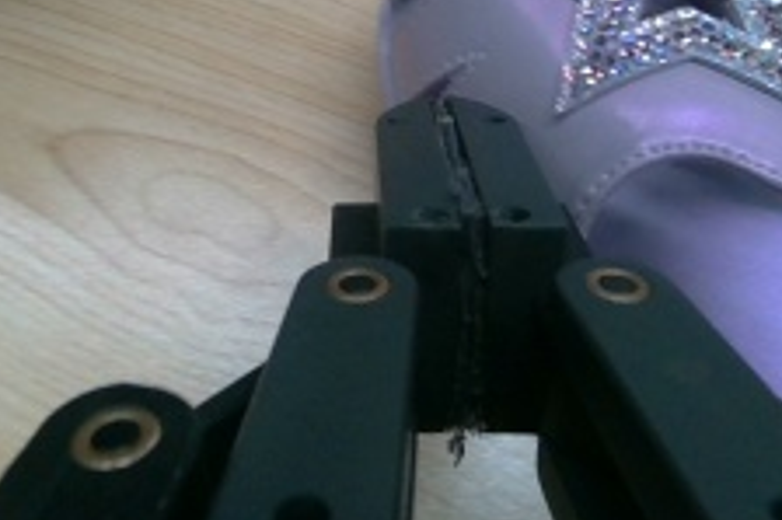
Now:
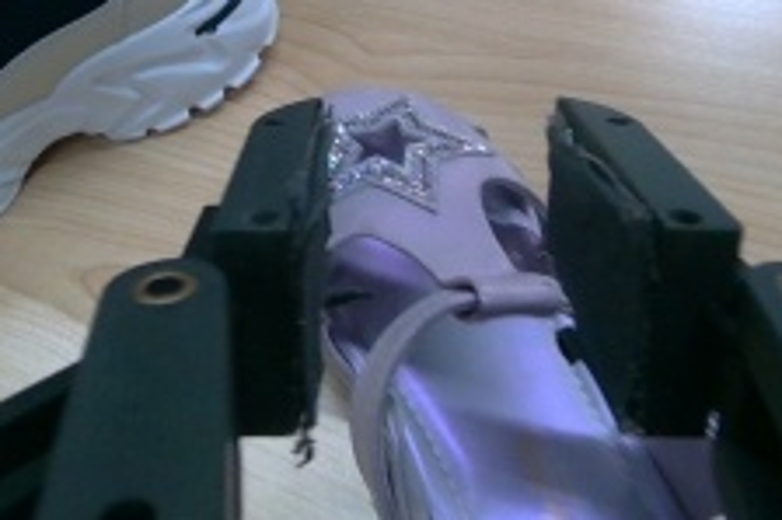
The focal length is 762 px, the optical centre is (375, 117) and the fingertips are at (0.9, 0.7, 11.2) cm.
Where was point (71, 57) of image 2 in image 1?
out of view
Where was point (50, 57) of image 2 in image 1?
out of view
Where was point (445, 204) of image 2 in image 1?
out of view
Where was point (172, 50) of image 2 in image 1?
out of view
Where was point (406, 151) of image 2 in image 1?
[736, 7]
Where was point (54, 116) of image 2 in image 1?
out of view
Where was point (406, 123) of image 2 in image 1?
out of view
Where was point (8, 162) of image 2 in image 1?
out of view
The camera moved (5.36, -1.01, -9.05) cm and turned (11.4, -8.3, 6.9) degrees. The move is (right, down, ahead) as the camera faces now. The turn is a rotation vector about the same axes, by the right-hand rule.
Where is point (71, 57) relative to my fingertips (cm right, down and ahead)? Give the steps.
In image 1: out of view, so can't triangulate
Depth ≈ 24.1 cm
Right of the camera = (x − centre x) × depth / focal length = (71 − 375) × 24.1 / 762 = -9.6 cm
Down from the camera = (y − centre y) × depth / focal length = (57 − 117) × 24.1 / 762 = -1.9 cm
From the fingertips = (right, down, depth) − fingertips = (-9.6, -1.9, 24.1) − (0.9, 0.7, 11.2) = (-10.5, -2.6, 12.9) cm
Between the fingers? no
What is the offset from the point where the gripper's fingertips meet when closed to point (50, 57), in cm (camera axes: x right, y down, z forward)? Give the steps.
In image 1: out of view, so can't triangulate
Depth ≈ 23.6 cm
Right of the camera = (x − centre x) × depth / focal length = (50 − 375) × 23.6 / 762 = -10.1 cm
Down from the camera = (y − centre y) × depth / focal length = (57 − 117) × 23.6 / 762 = -1.9 cm
From the fingertips = (right, down, depth) − fingertips = (-10.1, -1.9, 23.6) − (0.9, 0.7, 11.2) = (-11.0, -2.6, 12.4) cm
Between the fingers? no
